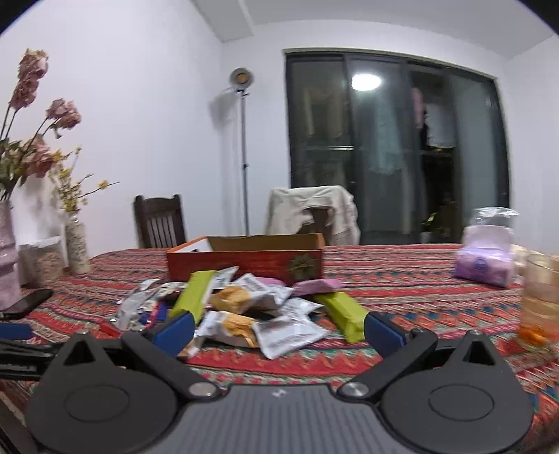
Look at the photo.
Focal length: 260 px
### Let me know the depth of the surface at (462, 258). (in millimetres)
442 millimetres

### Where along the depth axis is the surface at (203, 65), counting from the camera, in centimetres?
157.0 centimetres

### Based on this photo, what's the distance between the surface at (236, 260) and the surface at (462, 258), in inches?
18.2 inches

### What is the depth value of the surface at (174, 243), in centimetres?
134.0 centimetres

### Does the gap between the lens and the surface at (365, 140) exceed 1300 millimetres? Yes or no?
Yes

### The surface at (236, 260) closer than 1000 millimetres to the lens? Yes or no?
Yes

